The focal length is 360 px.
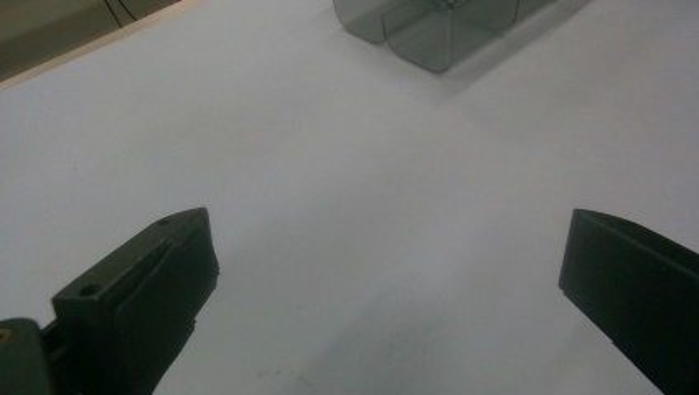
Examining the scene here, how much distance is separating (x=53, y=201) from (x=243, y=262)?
0.476 feet

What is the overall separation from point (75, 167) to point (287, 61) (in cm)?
16.4

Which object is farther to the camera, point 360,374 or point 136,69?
point 136,69

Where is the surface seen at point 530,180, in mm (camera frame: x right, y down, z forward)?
(86, -8, 171)

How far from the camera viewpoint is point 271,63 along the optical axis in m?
0.276

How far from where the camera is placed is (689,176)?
0.515 ft

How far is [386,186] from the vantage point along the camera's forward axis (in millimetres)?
183

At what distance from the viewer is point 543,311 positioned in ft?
0.441

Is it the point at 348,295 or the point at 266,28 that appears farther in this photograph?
the point at 266,28

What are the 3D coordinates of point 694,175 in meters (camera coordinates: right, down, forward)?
(0.153, -0.010, 0.157)

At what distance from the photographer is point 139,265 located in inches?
2.54

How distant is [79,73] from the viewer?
1.054 feet

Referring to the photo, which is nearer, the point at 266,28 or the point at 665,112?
the point at 665,112

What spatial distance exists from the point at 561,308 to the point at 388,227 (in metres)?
0.076

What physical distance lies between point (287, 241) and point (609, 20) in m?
0.252

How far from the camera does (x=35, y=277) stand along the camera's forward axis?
187 mm

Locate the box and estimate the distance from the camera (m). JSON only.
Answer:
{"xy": [429, 32], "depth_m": 0.211}

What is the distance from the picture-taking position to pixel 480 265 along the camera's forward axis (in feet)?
0.490
